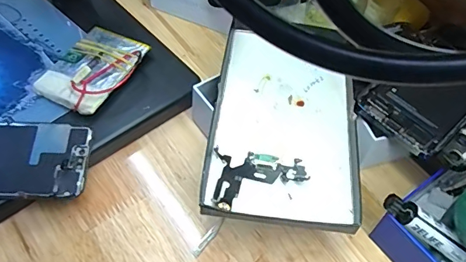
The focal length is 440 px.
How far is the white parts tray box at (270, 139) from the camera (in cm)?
35.2
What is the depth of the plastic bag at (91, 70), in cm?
40.1
